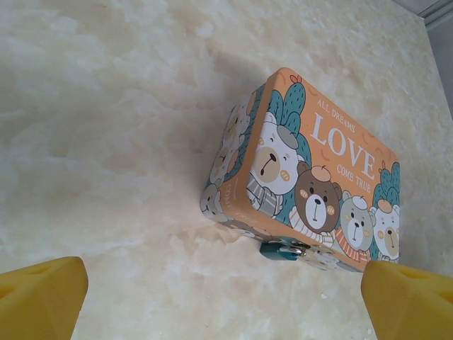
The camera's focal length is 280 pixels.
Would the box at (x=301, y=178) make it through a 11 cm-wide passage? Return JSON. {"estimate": false}
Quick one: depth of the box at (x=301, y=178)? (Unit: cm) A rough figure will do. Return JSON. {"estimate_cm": 21}
